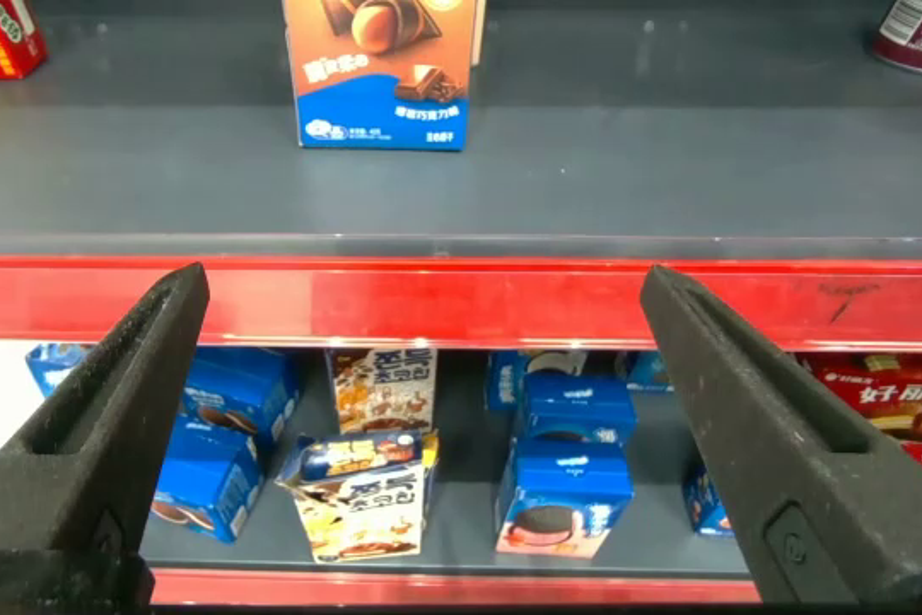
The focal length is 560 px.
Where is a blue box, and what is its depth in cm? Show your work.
Location: (381, 69)
Endpoints: (292, 76), (470, 76)
Size in the image = 470 - 292 = 178 px
Real size ≈ 8.1 cm
Depth = focal length * real size / size in the image = 560 * 8.1 / 178 = 25.5 cm
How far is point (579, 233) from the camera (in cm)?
23.5
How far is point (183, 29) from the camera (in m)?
0.391
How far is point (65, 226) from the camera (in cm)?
23.9
